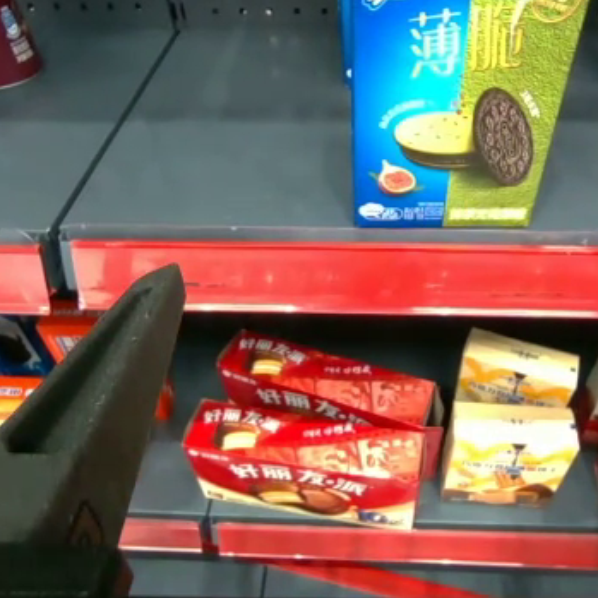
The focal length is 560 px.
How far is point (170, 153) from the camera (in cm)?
36.3
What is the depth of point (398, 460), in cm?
53.9
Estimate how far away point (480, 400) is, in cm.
60.2
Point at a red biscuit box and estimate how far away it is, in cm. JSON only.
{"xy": [290, 463], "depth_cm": 54.0}
